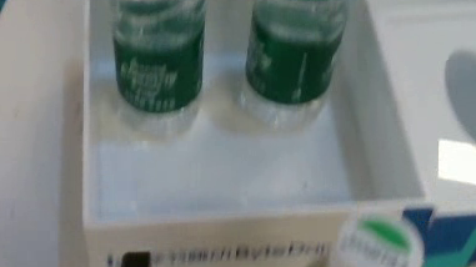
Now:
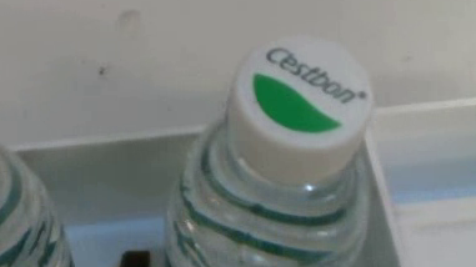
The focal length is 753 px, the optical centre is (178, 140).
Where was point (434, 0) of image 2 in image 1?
out of view
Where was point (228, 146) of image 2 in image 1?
out of view
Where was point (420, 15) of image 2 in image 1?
out of view
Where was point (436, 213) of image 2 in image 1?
[399, 18]
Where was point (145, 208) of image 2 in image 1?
[231, 48]
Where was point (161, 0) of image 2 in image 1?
out of view
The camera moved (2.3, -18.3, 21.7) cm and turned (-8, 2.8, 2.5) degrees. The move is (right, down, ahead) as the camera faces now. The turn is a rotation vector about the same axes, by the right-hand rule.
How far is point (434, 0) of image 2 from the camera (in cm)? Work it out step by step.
Match in image 1: out of view, so can't triangulate
Depth: about 42.5 cm
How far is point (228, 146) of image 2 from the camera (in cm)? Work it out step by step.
Match in image 1: out of view, so can't triangulate
Depth: about 18.5 cm
